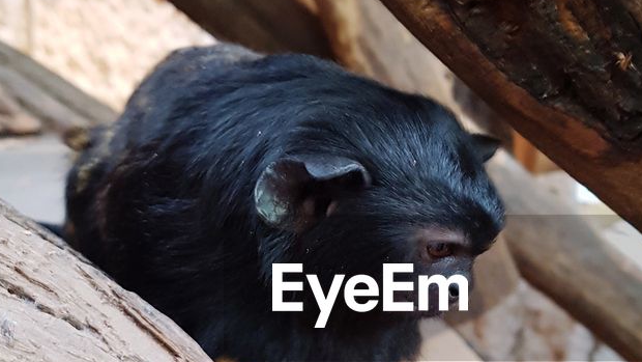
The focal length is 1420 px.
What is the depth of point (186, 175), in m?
0.36
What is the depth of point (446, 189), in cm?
34.1
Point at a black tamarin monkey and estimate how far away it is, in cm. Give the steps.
Position in the image: (276, 204)
Edge pixels: (97, 129), (435, 311)
Apparent size = √((435 - 97)² + (311 - 129)²) = 384 px
True size ≈ 9.5 cm
Depth = focal length × true size / apparent size = 1420 × 9.5 / 384 = 35.1 cm
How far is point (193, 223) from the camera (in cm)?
35.5
